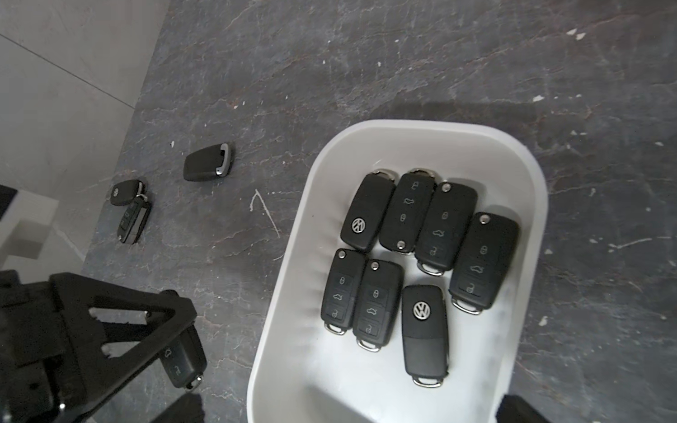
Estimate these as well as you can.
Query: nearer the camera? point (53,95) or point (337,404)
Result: point (337,404)
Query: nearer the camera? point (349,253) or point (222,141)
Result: point (349,253)
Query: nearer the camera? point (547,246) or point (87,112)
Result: point (547,246)
